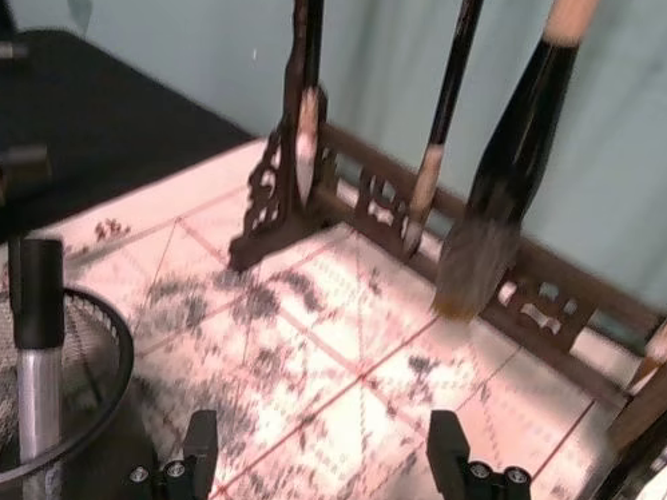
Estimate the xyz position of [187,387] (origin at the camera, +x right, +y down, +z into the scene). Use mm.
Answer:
(-88, 83, 311)

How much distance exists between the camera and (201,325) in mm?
348

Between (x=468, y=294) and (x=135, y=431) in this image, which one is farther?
(x=468, y=294)

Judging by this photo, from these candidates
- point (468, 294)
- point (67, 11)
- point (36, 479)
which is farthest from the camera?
point (67, 11)

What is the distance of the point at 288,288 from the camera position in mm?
381

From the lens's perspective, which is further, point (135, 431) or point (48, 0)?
point (48, 0)

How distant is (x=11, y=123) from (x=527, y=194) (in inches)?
20.67

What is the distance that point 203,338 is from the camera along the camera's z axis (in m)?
0.341

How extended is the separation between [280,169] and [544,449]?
0.234m

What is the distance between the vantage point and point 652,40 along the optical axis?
0.927 feet

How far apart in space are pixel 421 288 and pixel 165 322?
0.187 m

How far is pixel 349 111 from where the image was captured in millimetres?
433

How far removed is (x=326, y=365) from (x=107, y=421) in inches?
6.49

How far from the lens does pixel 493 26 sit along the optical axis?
331 mm

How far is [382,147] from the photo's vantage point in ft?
1.384

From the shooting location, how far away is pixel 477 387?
1.095 ft

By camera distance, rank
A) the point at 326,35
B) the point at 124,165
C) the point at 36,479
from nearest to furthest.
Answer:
the point at 36,479, the point at 326,35, the point at 124,165

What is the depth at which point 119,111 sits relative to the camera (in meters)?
0.560

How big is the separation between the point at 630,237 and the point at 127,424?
302 mm

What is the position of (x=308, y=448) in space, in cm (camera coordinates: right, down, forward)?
(-1.4, 11.1, 28.9)

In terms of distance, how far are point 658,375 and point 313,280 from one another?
227 mm

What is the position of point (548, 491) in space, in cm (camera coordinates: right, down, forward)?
(11.7, 13.1, 28.7)

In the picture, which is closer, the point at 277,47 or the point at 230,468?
the point at 230,468
